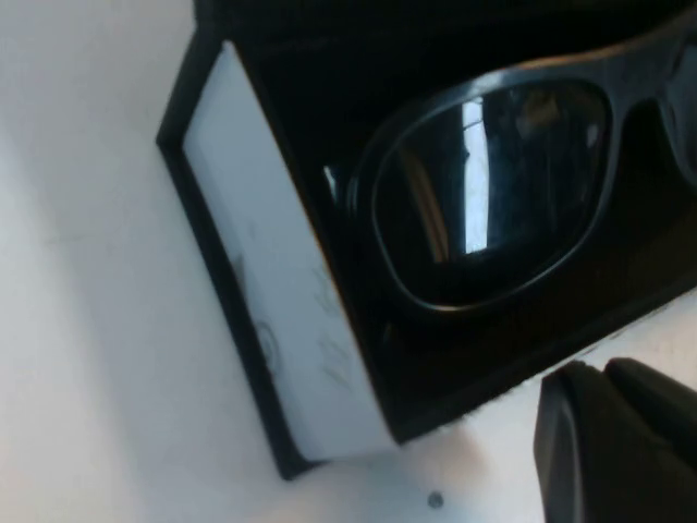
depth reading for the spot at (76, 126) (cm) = 14.8
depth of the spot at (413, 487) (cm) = 15.6
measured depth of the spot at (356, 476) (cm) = 15.2
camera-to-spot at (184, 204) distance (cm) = 15.4
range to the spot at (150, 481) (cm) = 13.3
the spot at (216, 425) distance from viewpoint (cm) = 14.3
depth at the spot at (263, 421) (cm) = 14.8
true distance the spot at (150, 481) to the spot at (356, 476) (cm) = 4.6
